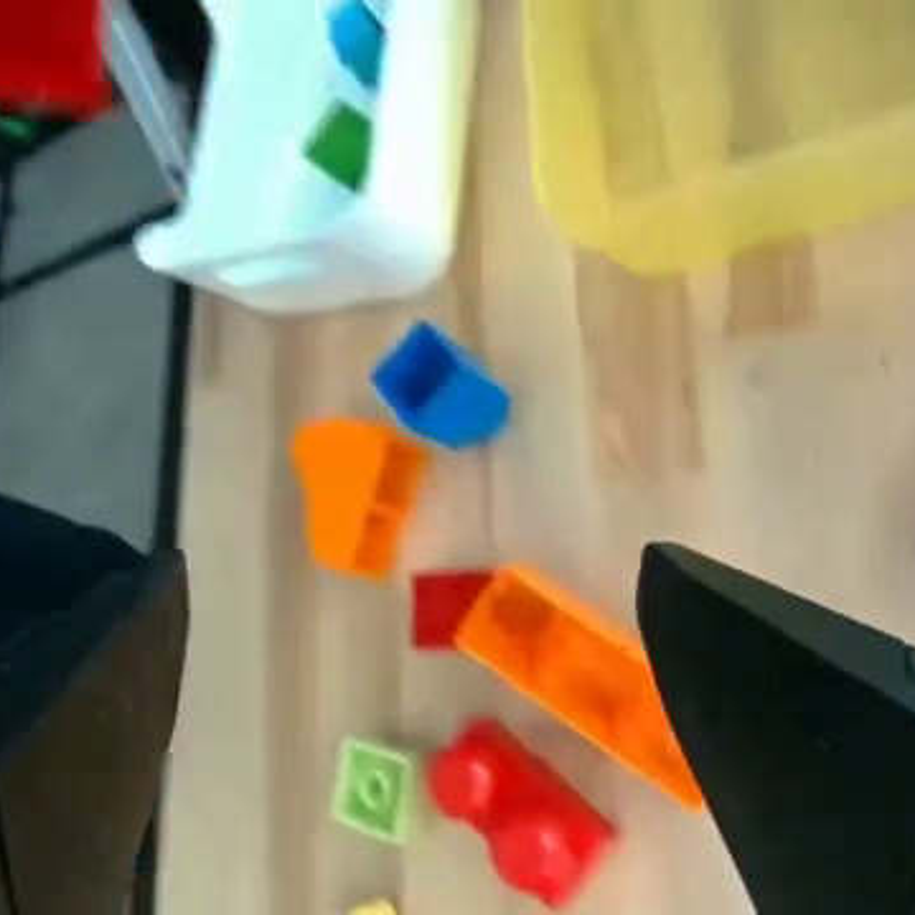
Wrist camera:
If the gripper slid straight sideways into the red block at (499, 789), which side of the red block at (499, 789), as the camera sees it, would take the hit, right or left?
left
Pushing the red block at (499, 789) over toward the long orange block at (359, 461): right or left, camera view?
left
